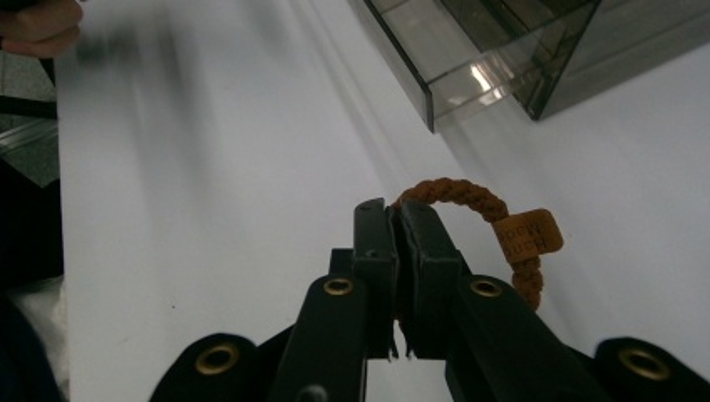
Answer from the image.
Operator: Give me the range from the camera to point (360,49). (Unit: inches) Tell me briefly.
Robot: The distance between the lens and point (360,49) is 9.4 in.
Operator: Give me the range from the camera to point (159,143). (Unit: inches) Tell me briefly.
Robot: The distance between the lens and point (159,143) is 9.3 in.
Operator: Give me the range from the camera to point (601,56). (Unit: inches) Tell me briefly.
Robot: The distance between the lens and point (601,56) is 6.4 in.
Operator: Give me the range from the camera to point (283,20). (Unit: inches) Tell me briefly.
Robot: The distance between the lens and point (283,20) is 10.2 in.
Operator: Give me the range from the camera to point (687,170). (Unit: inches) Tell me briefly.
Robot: The distance between the lens and point (687,170) is 6.9 in.
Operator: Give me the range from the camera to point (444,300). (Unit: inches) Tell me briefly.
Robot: The distance between the lens and point (444,300) is 2.8 in.
